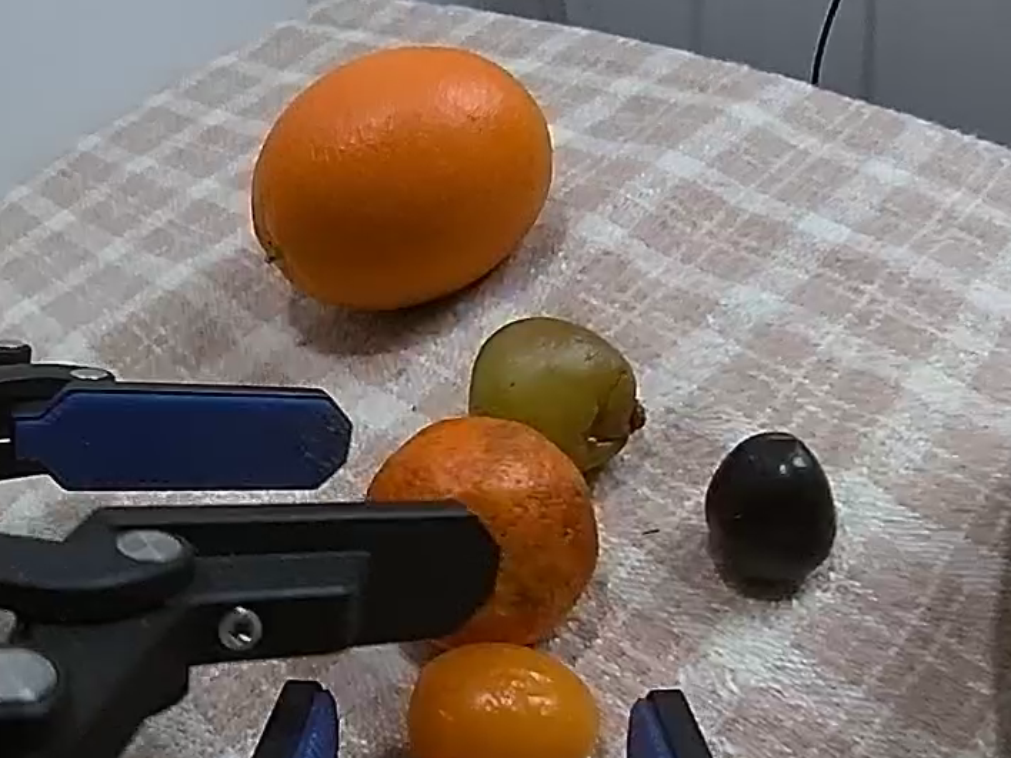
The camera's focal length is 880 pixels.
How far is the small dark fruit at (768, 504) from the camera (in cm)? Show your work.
Physical size ≈ 2.7 cm
Edge pixels: (758, 435), (782, 589)
Apparent size = sqrt((782 - 758)^2 + (589 - 435)^2) = 156 px
Depth = focal length * physical size / apparent size = 880 * 2.7 / 156 = 15.2 cm
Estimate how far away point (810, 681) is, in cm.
14.0
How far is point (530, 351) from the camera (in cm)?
16.5
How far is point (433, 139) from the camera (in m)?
0.188
